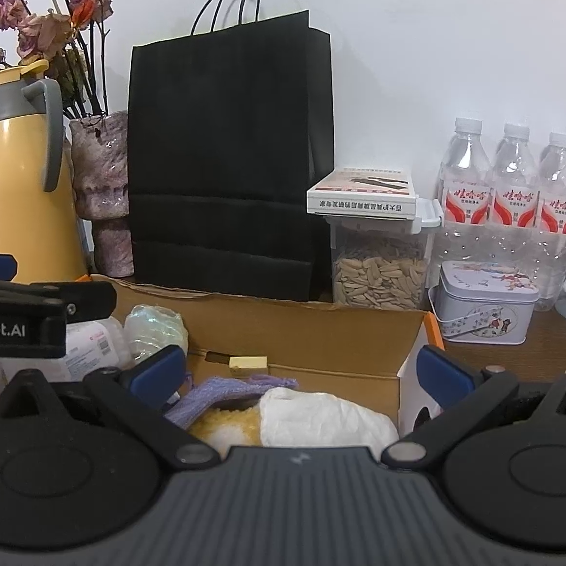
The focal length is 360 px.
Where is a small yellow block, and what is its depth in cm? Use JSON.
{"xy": [243, 365], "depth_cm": 28.5}
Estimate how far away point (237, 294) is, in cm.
42.4
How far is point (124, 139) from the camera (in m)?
0.425
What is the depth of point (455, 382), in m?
0.100
